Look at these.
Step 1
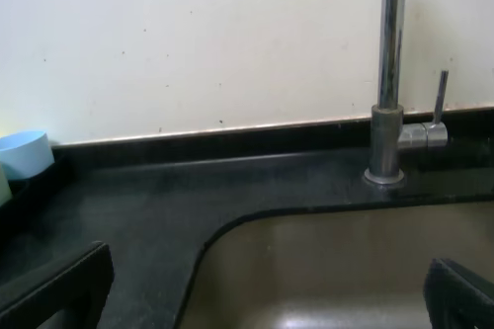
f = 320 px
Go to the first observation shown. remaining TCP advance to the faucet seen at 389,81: 29 cm
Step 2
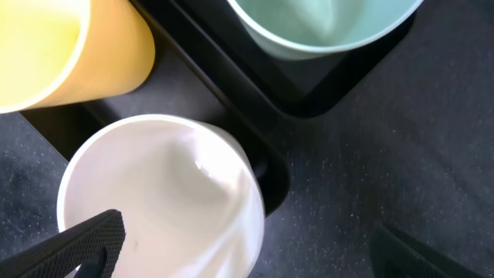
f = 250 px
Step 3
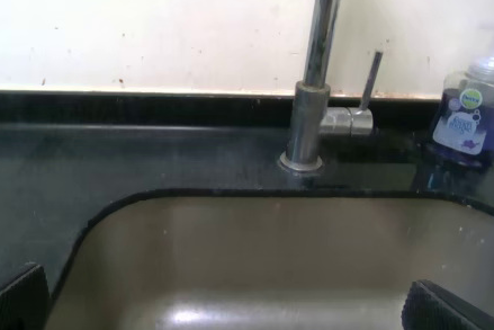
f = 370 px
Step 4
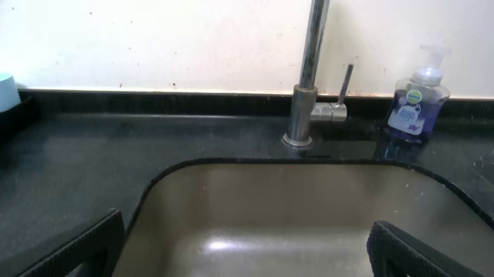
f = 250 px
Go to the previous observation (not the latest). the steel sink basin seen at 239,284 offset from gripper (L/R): 1 cm right
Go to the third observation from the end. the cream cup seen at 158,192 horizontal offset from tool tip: 5 cm left
